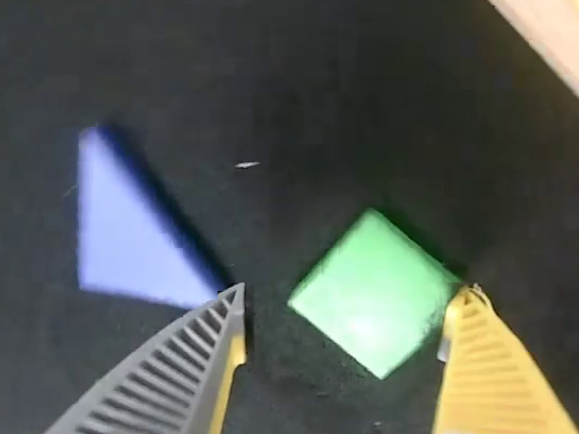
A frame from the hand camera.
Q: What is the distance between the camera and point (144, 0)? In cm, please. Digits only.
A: 13.1
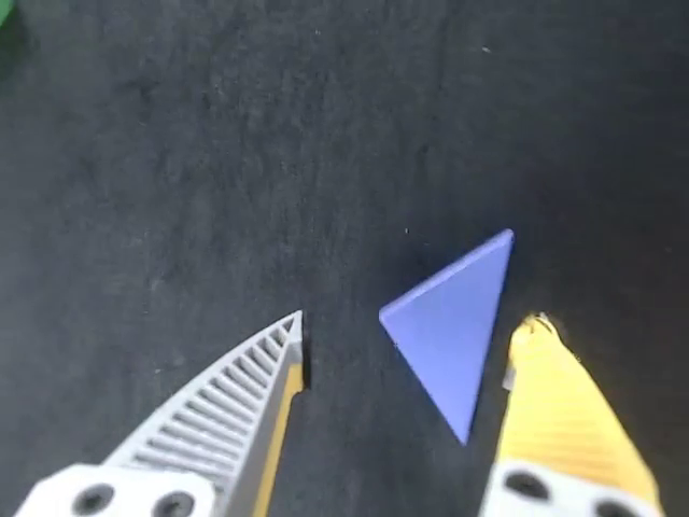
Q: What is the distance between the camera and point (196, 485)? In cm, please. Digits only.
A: 7.3
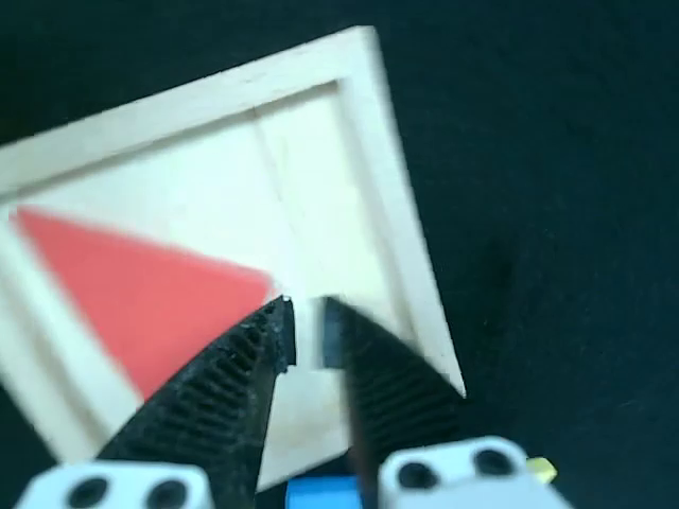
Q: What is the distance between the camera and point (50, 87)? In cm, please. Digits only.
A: 12.3
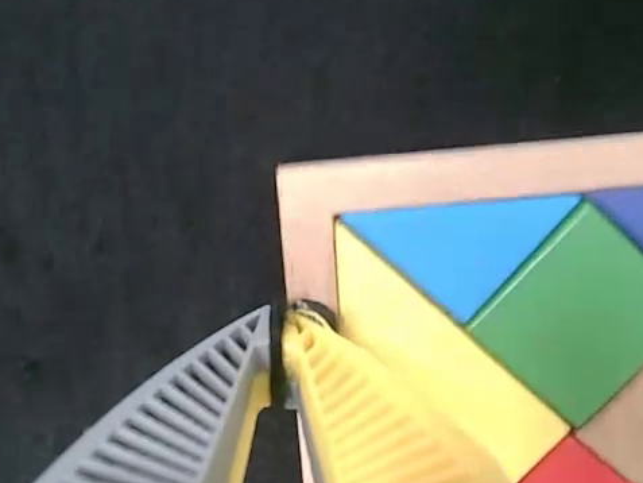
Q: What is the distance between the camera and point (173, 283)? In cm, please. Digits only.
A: 12.7
